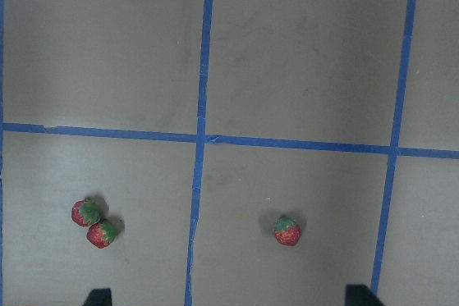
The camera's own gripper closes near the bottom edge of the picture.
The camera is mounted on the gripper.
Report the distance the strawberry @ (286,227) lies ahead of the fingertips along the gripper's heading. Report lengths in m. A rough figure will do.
0.29 m in the pointing direction.
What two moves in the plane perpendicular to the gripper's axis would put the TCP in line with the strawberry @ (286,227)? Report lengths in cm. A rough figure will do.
The gripper should go 9 cm right and 5 cm down.
